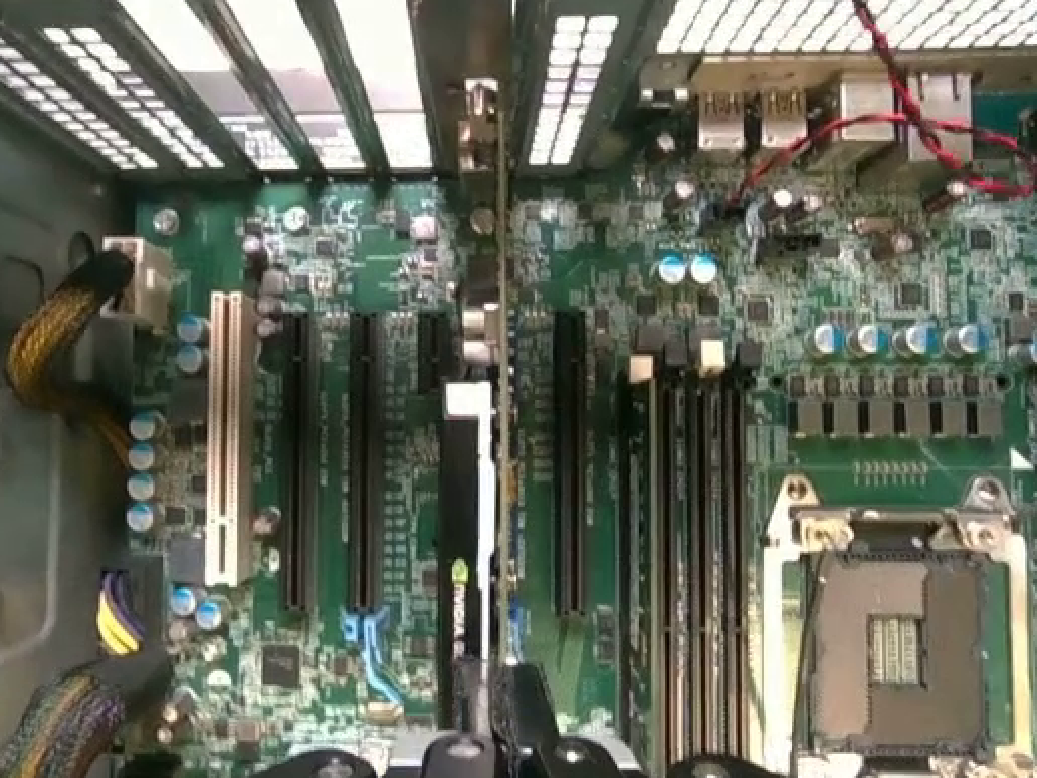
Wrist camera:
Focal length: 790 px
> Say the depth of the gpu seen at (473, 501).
Estimated at 17 centimetres.
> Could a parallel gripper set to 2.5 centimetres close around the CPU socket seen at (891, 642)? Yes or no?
no
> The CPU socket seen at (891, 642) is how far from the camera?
Depth: 23 centimetres.
